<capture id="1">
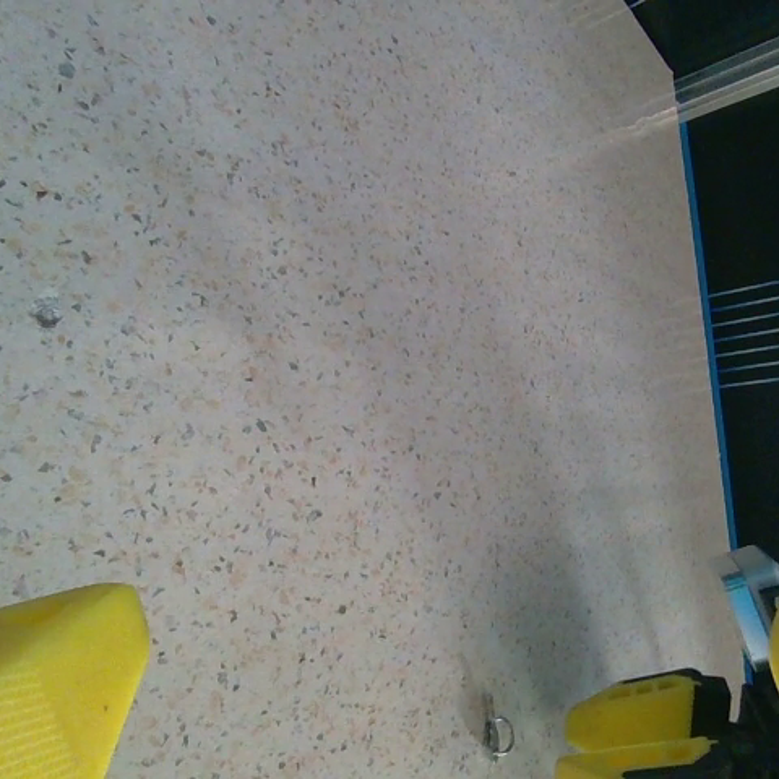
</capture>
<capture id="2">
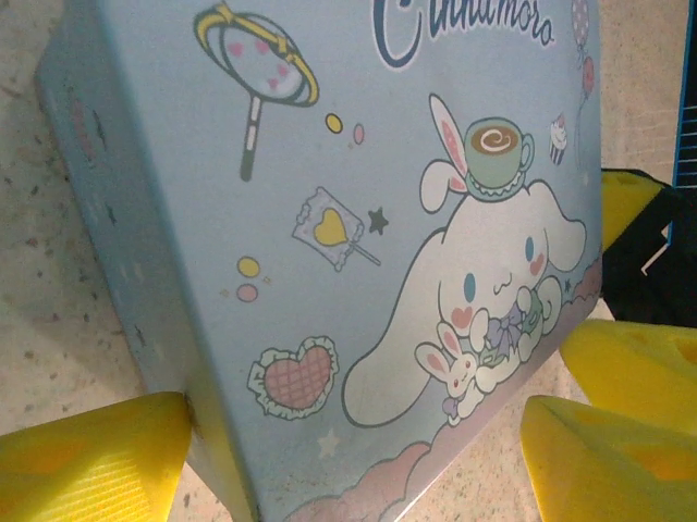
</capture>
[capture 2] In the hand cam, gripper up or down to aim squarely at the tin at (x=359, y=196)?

Camera frame says up.

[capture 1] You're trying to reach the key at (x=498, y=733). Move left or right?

I'd say right.

